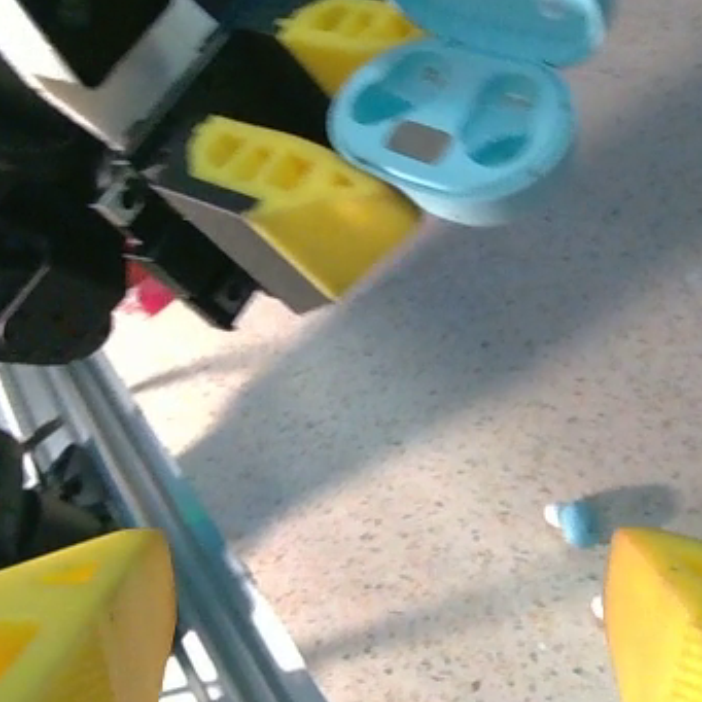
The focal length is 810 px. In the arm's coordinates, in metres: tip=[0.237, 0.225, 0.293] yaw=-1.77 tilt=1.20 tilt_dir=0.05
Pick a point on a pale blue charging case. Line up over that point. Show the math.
Pale blue charging case: at (458, 118)
Going straight down, the gripper lands: right of the image
Error right in the image ≈ 0.001 m
Error up in the image ≈ 0.104 m
Image right, in the arm's axes = (cos(yaw), sin(yaw)) = (cos(-1.77), sin(-1.77)) = (-0.198, -0.980)
Image up, in the arm's axes = (-sin(yaw), cos(yaw)) = (0.980, -0.198)
Move = error right × image right + error up × image up = 0.001 × (-0.198, -0.980) + 0.104 × (0.980, -0.198) = (0.102, -0.022) m
Target = tip + move = (0.237, 0.225) + (0.102, -0.022) = (0.339, 0.203) m
Length of the move = √(0.102² + (-0.022)²) = 0.104 m
Lined up to begin with (within 0.02 m)? 0.104 ≥ 0.02, so no
